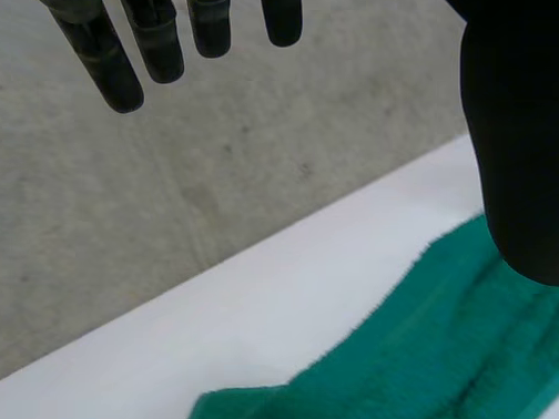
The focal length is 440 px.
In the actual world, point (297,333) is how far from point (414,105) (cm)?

54.3 centimeters.

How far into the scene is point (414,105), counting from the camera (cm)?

80.6 centimeters.

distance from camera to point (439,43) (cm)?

82.2 centimeters.

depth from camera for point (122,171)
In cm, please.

58.2 centimeters.

